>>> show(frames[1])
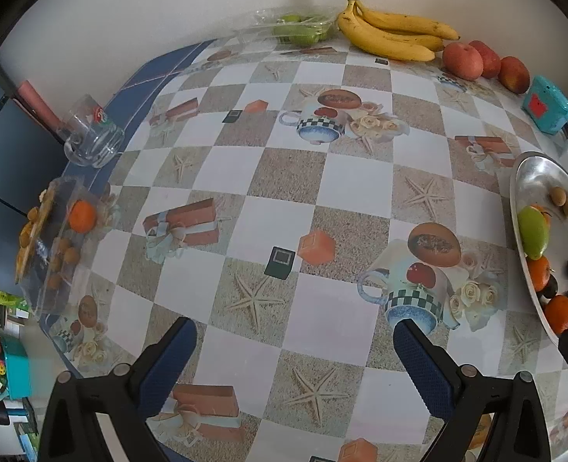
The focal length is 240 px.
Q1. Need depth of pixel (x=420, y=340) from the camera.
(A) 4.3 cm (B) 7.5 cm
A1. (B)

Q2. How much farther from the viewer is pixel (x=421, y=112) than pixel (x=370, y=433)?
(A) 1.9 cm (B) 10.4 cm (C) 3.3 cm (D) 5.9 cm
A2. (B)

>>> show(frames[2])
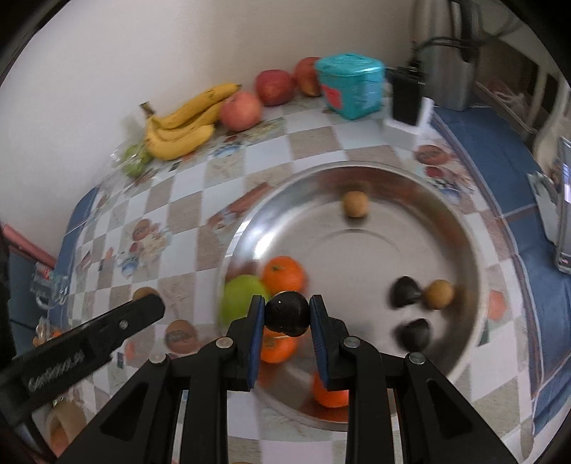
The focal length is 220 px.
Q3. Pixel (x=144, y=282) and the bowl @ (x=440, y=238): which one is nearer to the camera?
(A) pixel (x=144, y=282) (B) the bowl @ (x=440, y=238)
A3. (B)

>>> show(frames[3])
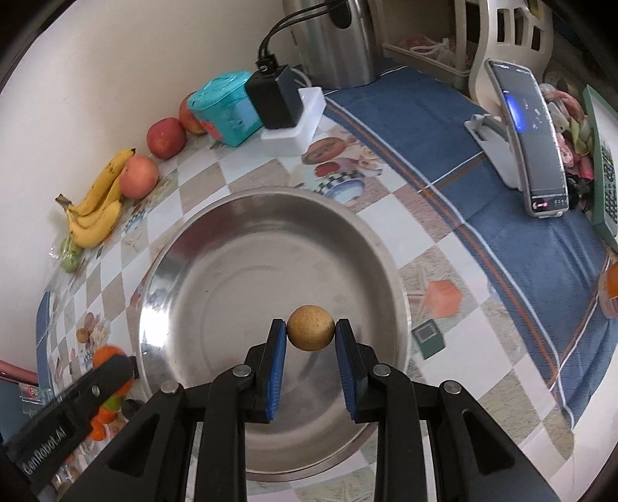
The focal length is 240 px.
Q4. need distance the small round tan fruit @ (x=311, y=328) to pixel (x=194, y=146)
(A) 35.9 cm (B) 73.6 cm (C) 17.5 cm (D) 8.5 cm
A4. (A)

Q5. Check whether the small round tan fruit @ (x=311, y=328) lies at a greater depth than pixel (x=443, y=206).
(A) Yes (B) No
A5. (B)

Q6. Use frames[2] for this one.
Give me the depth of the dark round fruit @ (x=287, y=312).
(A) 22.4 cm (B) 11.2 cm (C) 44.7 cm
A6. (B)

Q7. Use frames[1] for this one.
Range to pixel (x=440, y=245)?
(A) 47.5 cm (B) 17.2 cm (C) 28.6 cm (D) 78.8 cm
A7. (B)

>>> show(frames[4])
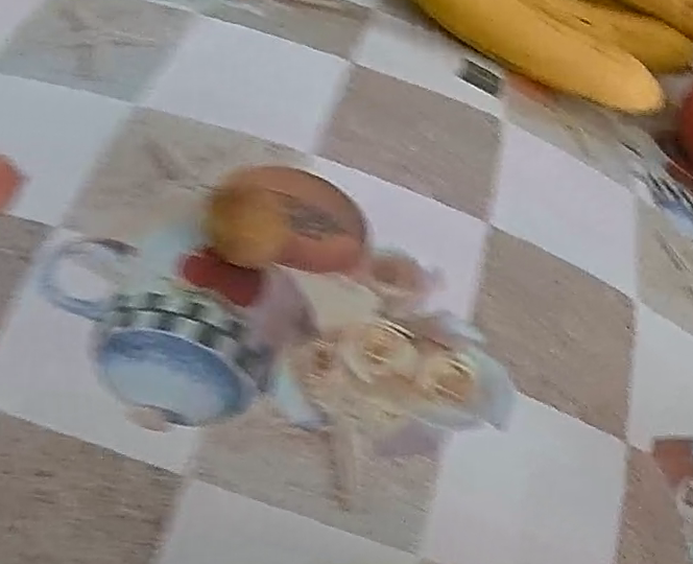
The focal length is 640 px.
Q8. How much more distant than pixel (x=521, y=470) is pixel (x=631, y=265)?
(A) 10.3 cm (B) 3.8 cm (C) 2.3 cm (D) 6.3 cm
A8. (D)

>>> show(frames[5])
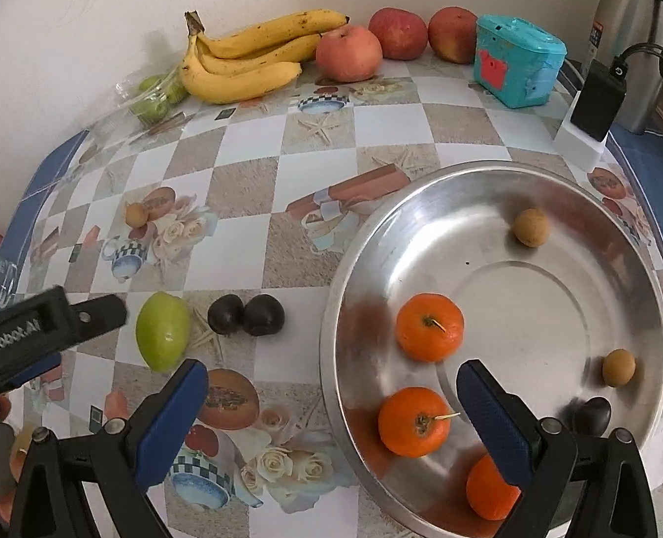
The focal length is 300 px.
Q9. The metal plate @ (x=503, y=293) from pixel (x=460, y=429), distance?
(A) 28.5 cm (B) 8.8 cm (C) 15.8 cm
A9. (B)

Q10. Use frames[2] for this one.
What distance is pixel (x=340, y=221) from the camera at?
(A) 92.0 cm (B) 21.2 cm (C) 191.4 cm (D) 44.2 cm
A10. (B)

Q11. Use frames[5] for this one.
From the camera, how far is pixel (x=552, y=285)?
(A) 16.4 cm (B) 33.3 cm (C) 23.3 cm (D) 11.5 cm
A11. (A)

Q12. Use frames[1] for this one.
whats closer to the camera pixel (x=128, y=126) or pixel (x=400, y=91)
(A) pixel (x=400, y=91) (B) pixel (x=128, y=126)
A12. (A)

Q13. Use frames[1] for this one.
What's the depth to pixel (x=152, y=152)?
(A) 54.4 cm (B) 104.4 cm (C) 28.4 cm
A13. (C)

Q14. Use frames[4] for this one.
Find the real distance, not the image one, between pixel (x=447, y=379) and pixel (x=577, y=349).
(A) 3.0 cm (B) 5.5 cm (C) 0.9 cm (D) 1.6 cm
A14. (B)

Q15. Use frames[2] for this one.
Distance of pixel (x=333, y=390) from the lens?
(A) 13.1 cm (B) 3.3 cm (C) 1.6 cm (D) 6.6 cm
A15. (D)

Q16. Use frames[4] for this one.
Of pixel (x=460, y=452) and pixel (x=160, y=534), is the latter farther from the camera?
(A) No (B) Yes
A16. (A)

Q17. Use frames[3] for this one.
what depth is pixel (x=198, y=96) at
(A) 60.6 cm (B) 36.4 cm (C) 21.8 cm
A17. (C)

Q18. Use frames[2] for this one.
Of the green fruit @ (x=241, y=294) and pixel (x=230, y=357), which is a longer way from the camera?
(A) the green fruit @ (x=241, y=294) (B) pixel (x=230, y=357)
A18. (A)

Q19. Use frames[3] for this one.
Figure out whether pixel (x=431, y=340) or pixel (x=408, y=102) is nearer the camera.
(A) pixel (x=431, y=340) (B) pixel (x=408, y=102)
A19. (A)

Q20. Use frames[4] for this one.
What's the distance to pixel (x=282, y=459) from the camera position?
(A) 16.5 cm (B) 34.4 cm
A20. (A)

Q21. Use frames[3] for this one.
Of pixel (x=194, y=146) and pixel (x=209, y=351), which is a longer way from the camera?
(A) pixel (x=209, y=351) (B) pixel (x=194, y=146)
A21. (B)

